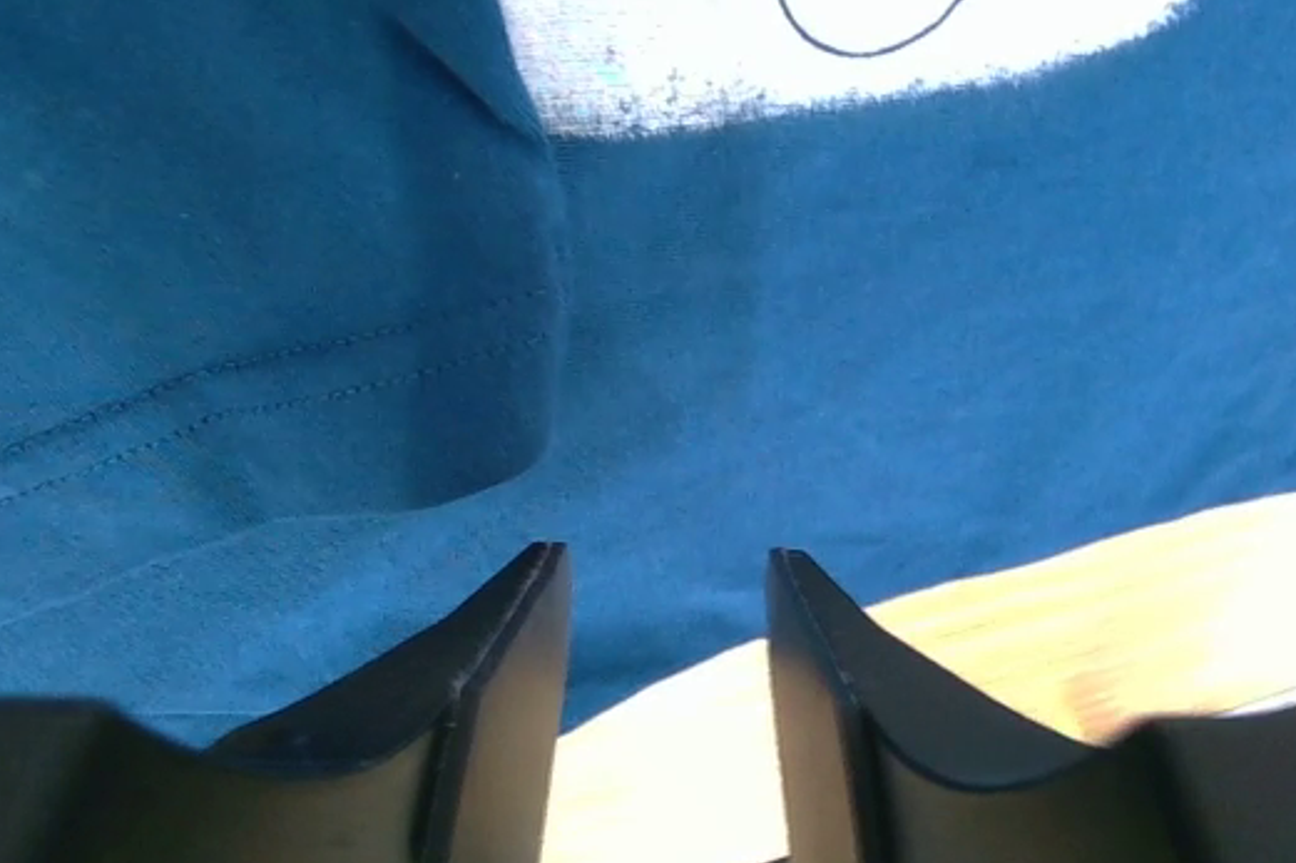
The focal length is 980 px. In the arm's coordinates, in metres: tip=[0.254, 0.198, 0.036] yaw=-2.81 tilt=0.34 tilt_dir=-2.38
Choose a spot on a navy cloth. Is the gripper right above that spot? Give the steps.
Navy cloth: pixel (269, 334)
Where the gripper would land: (617, 456)
Offset right in the picture ≈ -0.047 m
Offset up in the picture ≈ 0.037 m
Picture right, in the arm's axes = (cos(yaw), sin(yaw)) = (cos(-2.81), sin(-2.81)) = (-0.946, -0.326)
Picture up, in the arm's axes = (-sin(yaw), cos(yaw)) = (0.326, -0.946)
Move = offset right × picture right + offset up × picture up = -0.047 × (-0.946, -0.326) + 0.037 × (0.326, -0.946) = (0.057, -0.020) m
Goal = tip + move = (0.254, 0.198) + (0.057, -0.020) = (0.311, 0.178) m
Length of the move = √(0.057² + (-0.020)²) = 0.060 m
Lined up (within 0.02 m)? 0.060 ≥ 0.02, so no
